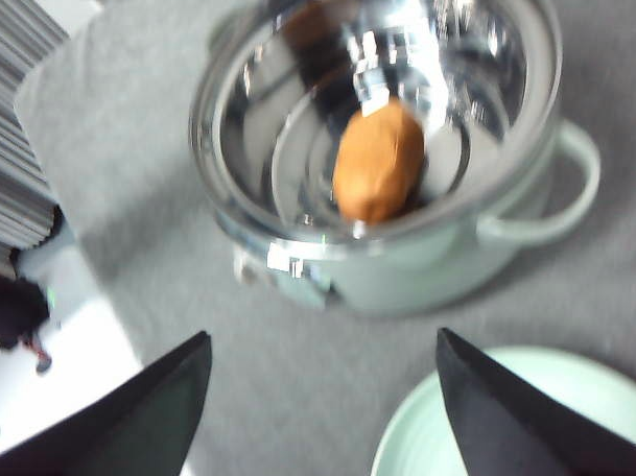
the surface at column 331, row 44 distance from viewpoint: 39 cm.
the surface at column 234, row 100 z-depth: 37 cm.
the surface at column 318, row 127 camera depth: 42 cm.
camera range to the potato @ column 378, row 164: 31 cm.
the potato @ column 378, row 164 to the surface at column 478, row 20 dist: 12 cm.
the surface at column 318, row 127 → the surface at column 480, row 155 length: 14 cm.
